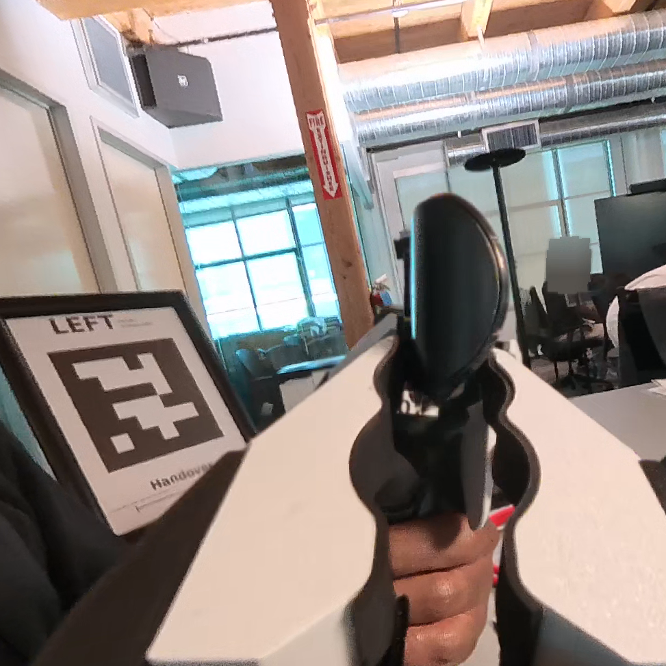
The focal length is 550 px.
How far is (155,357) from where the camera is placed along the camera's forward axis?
0.768 m

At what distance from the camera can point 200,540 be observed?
3.19 inches

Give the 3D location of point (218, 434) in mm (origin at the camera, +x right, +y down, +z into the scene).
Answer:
(-137, 140, 752)

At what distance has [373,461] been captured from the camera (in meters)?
0.100

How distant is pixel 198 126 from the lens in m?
4.677

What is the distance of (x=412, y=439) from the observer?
171mm

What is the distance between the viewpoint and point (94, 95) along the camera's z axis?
376.9 cm

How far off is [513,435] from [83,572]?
1.248 feet

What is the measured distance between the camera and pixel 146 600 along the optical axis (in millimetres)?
73

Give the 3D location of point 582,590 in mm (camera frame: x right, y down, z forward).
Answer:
(33, 34, 63)

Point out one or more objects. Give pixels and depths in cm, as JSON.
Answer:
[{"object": "remote", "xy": [455, 295], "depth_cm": 12.1}]

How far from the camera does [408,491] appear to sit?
195mm
